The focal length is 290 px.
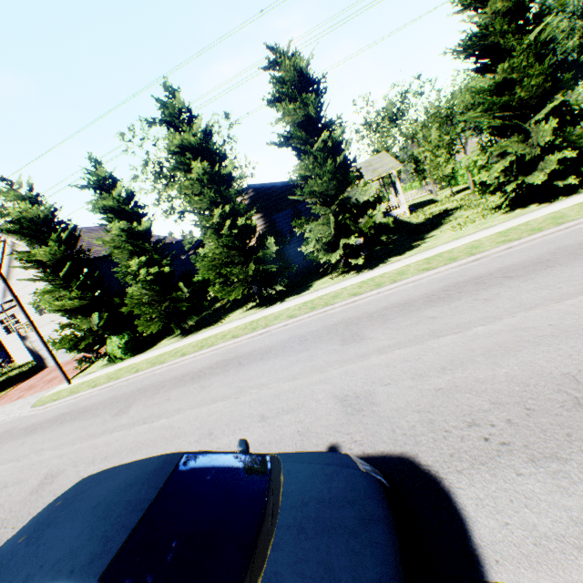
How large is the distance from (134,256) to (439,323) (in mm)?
15743

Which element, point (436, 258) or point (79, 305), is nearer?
point (436, 258)

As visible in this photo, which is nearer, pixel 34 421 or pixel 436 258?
pixel 436 258

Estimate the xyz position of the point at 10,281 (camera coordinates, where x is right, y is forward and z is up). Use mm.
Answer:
(-23770, 24656, 809)

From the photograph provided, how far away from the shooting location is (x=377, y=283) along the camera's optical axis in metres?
11.2

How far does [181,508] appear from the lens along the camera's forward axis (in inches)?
101

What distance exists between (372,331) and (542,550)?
215 inches

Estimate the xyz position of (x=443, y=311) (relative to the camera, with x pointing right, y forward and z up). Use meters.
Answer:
(3.74, 7.19, -0.51)

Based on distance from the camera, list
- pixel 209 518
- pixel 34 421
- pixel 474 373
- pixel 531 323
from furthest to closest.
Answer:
pixel 34 421 > pixel 531 323 > pixel 474 373 > pixel 209 518

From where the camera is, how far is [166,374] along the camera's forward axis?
38.3 feet

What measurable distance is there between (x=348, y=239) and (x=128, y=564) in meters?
12.6

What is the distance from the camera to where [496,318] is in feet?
19.6

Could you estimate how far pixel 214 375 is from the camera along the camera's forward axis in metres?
9.40

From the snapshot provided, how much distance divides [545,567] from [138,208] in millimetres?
19810

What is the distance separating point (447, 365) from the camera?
521 centimetres

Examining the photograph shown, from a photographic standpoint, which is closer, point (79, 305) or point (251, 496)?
point (251, 496)

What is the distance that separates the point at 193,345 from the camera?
1389 cm

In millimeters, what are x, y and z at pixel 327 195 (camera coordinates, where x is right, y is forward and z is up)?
(1749, 14172, 4672)

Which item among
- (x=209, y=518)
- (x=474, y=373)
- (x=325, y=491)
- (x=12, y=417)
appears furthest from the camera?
(x=12, y=417)

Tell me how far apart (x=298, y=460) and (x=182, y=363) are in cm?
1024

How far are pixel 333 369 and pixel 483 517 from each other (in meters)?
3.99

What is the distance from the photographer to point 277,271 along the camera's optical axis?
52.4ft

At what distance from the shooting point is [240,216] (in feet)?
49.3
